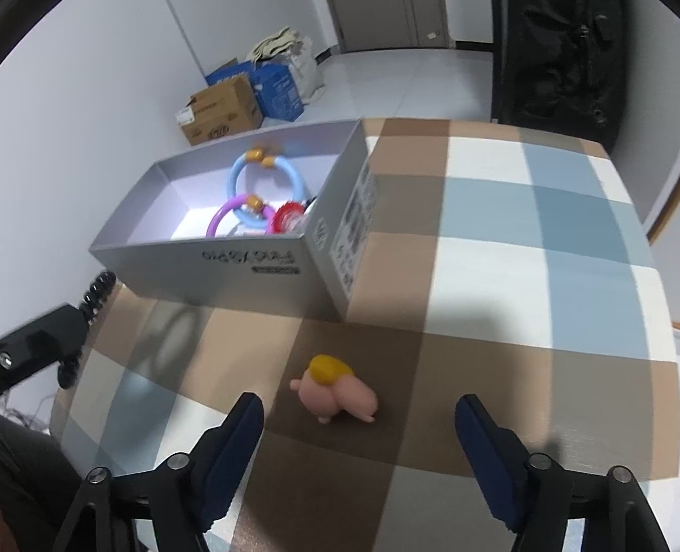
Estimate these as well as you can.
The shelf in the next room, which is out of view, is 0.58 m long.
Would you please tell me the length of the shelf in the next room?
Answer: 0.58 m
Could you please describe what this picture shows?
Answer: A robot gripper is positioned over a checked tablecloth with a small pink and yellow toy on it, near an open box holding colourful rings.
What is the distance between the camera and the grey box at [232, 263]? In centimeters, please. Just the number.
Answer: 13.1
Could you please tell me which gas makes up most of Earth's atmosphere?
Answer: Nitrogen makes up most of Earth's atmosphere.
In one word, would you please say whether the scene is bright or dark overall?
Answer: Bright
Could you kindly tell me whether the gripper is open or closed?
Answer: It is open.
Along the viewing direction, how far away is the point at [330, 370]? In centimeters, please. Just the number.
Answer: 11.4
